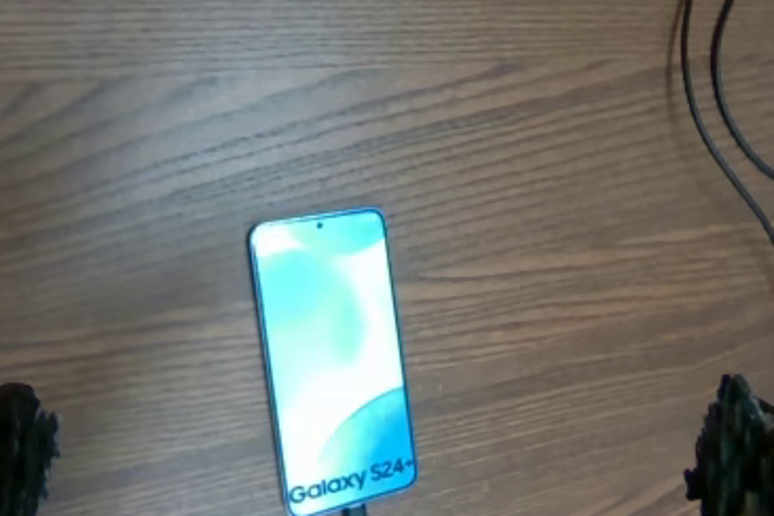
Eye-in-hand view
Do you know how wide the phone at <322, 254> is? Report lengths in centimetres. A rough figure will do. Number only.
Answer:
7
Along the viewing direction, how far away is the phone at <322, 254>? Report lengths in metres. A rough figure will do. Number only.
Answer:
0.37
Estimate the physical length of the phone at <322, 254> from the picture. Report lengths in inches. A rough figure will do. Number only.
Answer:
6
